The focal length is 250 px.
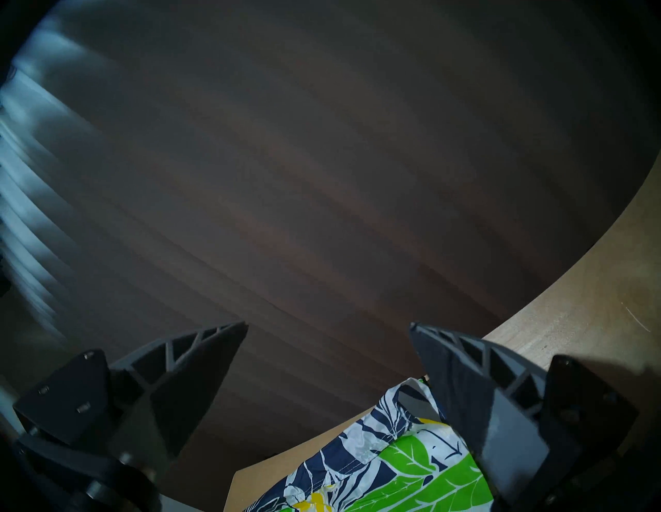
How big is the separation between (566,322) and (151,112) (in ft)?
3.23

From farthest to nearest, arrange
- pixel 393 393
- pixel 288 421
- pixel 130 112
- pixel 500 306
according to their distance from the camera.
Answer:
pixel 288 421 → pixel 500 306 → pixel 130 112 → pixel 393 393

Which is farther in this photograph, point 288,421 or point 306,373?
point 288,421

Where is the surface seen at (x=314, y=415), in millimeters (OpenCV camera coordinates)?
(-67, 872, 1277)

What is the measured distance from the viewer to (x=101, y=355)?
53 millimetres

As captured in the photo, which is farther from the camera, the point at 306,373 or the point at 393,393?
the point at 306,373

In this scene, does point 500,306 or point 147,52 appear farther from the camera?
point 500,306

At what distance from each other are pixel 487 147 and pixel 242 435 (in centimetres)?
194.3

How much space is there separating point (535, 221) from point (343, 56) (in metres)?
0.71

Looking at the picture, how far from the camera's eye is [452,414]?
0.254ft

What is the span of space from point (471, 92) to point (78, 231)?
149.1 cm

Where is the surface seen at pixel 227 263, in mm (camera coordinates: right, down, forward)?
(-355, 37, 879)

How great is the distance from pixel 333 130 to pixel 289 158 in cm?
14.1

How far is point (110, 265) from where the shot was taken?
95.9 centimetres

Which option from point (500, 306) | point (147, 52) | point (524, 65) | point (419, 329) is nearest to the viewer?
point (419, 329)

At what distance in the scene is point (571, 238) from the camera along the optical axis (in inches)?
27.35

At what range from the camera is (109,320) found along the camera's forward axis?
3.693 ft

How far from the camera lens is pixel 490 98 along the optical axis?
531 mm

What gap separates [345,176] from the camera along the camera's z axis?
68.6 centimetres

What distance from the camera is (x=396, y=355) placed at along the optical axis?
1011 mm

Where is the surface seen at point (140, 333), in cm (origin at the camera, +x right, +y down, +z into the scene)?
(-92.6, 40.0, 113.1)

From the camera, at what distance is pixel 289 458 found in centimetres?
42.8

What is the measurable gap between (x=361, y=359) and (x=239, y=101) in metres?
1.01
